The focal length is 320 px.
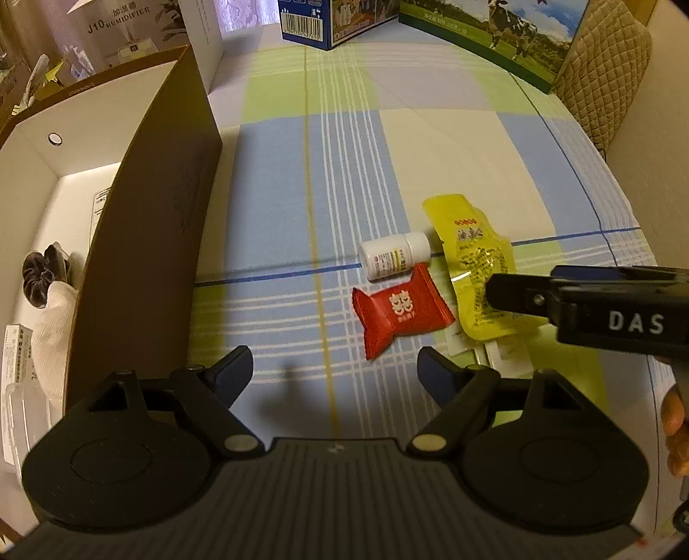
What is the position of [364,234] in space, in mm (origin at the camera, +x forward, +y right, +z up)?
(243, 21, 31)

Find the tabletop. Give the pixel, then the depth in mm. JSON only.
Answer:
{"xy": [280, 216], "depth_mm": 250}

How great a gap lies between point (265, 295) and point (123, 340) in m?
0.112

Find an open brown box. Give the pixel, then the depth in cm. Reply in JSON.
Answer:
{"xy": [142, 241], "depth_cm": 15.0}

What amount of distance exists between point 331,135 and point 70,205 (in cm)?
29.6

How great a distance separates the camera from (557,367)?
0.197 m

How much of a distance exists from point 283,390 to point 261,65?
0.380 meters

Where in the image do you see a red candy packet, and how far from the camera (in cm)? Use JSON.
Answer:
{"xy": [401, 315], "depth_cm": 19.5}

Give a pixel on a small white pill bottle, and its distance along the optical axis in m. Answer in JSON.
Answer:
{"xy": [394, 256], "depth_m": 0.212}

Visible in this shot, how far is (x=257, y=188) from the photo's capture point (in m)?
0.261

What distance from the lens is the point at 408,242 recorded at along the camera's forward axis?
8.49 inches

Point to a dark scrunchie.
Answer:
(43,276)

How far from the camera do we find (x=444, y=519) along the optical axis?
1.55 inches

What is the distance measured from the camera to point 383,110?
30.2 centimetres

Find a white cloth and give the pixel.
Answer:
[52,328]

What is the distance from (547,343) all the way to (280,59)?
0.436 m

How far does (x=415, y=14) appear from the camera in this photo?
37.3 centimetres

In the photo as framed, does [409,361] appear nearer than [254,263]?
Yes

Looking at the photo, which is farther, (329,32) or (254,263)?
(329,32)

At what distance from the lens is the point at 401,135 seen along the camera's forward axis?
0.287 meters

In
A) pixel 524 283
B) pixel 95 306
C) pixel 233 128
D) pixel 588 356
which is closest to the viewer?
pixel 95 306

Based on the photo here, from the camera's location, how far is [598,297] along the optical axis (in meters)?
0.097

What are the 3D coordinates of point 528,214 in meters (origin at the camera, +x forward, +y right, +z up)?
(0.252, 0.175, 0.055)
